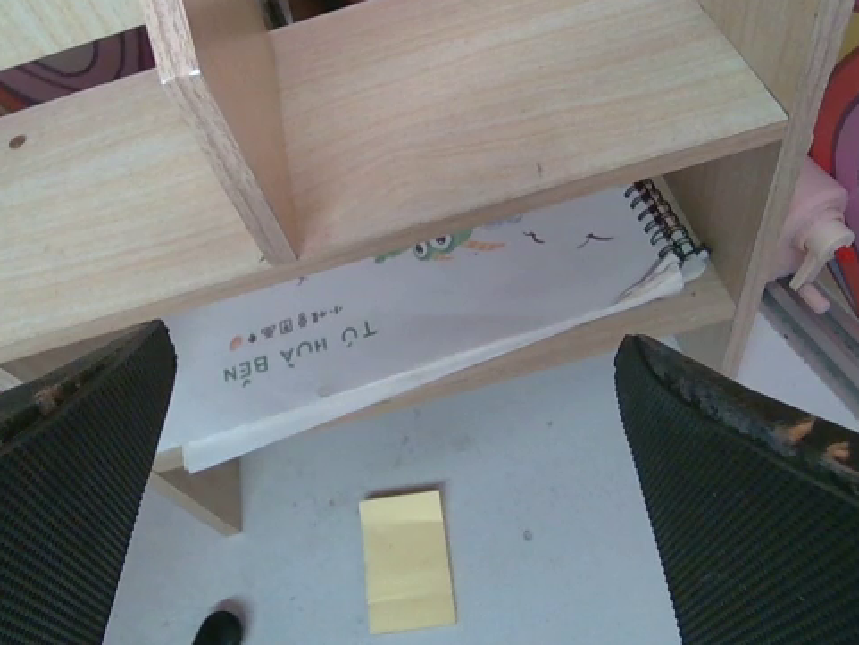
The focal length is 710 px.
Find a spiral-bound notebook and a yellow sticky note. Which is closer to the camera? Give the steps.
Spiral-bound notebook: at (286, 358), depth ≈ 36.8 cm
Yellow sticky note: at (406, 540), depth ≈ 43.5 cm
Comparison: 36.8 < 43.5
Closer to the camera: spiral-bound notebook
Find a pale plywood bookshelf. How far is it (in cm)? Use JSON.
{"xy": [656, 45], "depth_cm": 27.7}
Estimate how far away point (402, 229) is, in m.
0.255
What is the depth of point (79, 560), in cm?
10.7
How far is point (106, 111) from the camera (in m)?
0.339
